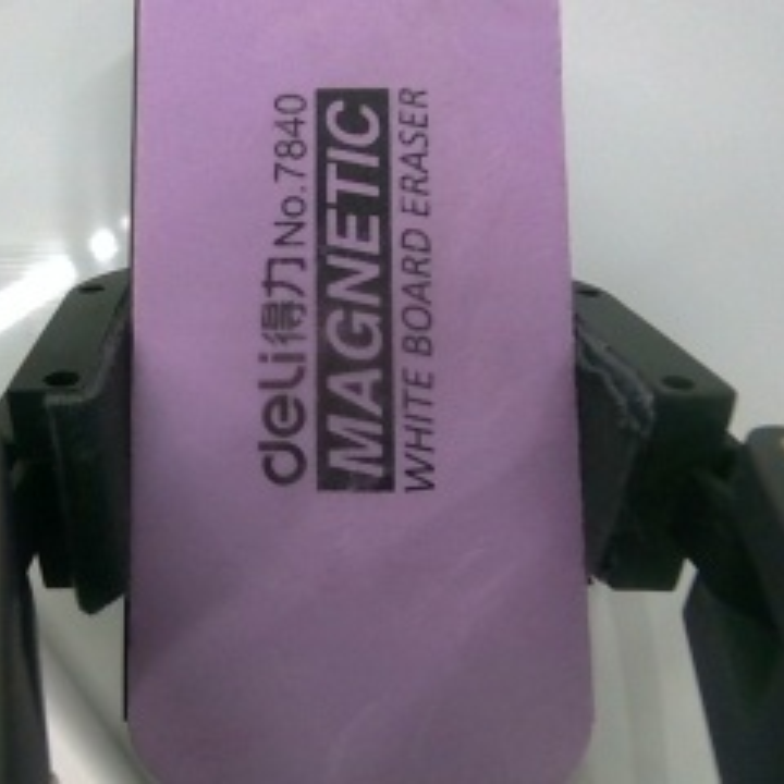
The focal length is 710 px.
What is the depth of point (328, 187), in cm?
9.6
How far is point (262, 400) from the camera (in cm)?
9.3
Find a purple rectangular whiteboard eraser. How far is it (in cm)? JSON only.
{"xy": [360, 645], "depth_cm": 9.0}
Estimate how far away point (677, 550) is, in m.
0.087
